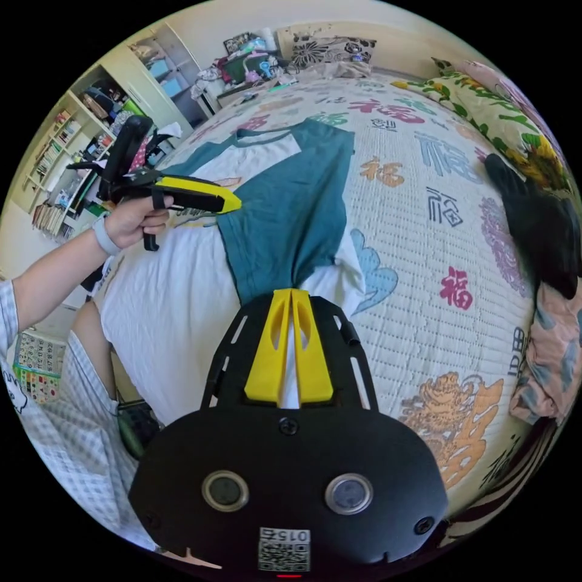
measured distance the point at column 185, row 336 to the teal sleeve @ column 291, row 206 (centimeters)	22.3
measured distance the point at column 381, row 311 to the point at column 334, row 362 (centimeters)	11.0
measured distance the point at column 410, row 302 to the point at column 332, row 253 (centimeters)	9.6
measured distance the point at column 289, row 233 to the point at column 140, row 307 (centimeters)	30.3
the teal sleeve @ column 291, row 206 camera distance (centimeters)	20.5
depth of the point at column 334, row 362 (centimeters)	7.0
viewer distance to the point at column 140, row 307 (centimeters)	24.6
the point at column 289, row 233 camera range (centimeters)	19.6
